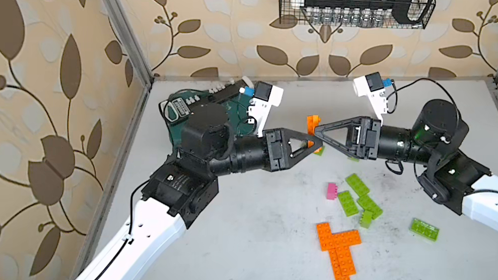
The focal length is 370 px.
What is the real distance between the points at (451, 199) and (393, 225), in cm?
37.9
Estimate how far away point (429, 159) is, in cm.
56.9
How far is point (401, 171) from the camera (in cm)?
64.7
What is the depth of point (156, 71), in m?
1.258
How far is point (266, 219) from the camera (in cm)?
92.5
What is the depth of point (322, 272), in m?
0.849
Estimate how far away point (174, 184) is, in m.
0.512
